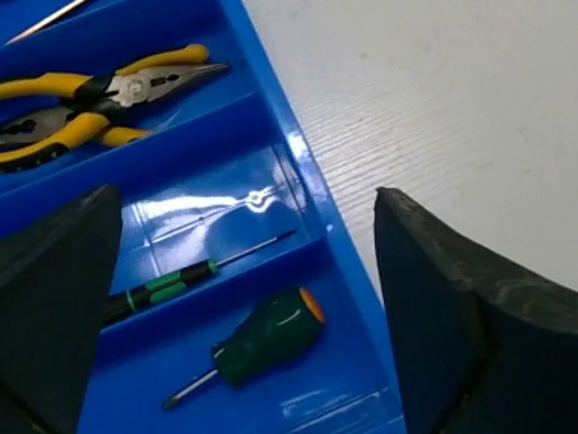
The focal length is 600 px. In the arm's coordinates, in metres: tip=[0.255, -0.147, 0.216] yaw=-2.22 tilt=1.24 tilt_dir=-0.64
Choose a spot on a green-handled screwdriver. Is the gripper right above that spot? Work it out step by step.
Green-handled screwdriver: pixel (285, 323)
Going straight down, the gripper lands at: (263, 275)
Error right in the picture ≈ 0.012 m
Error up in the picture ≈ -0.022 m
Picture right, in the arm's axes = (cos(yaw), sin(yaw)) = (cos(-2.22), sin(-2.22)) = (-0.605, -0.797)
Picture up, in the arm's axes = (-sin(yaw), cos(yaw)) = (0.797, -0.605)
Move = error right × picture right + error up × picture up = 0.012 × (-0.605, -0.797) + (-0.022) × (0.797, -0.605) = (-0.025, 0.004) m
Target = tip + move = (0.255, -0.147) + (-0.025, 0.004) = (0.230, -0.143) m
Distance to move = √((-0.025)² + 0.004²) = 0.025 m
Lined up (within 0.02 m)? 0.025 ≥ 0.02, so no
